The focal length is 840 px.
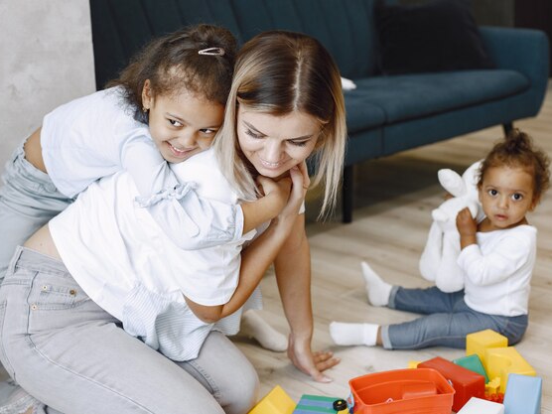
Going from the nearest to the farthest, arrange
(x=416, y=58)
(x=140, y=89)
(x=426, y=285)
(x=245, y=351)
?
(x=140, y=89)
(x=245, y=351)
(x=426, y=285)
(x=416, y=58)

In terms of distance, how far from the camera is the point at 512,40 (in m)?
3.97

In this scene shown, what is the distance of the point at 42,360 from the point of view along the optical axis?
1672mm

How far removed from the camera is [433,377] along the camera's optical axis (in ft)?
6.17

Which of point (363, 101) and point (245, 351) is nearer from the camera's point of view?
point (245, 351)

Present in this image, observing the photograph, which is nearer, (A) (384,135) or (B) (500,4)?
(A) (384,135)

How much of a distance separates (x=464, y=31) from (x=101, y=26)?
180cm

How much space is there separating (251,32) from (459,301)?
160 cm

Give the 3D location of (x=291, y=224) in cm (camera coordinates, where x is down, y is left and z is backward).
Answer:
(4, -3, -183)

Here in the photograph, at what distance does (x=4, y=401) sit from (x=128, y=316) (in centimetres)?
36

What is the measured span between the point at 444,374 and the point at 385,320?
0.51 meters

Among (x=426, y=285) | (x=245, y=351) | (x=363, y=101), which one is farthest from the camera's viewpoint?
(x=363, y=101)

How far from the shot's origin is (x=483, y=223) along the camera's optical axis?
91.8 inches

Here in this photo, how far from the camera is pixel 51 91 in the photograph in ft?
7.07

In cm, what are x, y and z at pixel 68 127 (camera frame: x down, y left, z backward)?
(-17, 45, -183)

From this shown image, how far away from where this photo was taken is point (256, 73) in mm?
1568

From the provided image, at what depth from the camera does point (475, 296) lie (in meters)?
2.27

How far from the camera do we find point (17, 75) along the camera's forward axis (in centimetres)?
208

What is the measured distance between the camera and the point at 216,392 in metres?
1.81

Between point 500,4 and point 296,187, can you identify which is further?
point 500,4

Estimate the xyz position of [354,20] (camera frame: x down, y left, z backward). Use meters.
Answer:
(-0.87, -0.37, -3.91)

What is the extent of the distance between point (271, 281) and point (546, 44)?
6.60ft

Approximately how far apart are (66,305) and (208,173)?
41 centimetres
